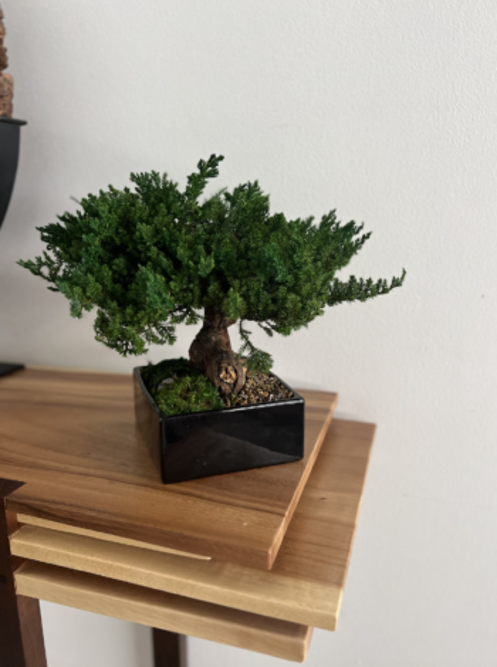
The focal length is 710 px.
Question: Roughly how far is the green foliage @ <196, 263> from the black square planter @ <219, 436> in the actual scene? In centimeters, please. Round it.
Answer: 17cm

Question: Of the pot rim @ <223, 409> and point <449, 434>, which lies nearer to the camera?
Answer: The pot rim @ <223, 409>

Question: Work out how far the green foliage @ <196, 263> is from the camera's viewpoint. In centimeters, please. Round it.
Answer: 63cm

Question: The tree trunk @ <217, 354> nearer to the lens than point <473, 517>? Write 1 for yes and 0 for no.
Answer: 1

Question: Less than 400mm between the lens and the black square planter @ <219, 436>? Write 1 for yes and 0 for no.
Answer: 0

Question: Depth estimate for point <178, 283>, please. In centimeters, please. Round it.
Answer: 63cm

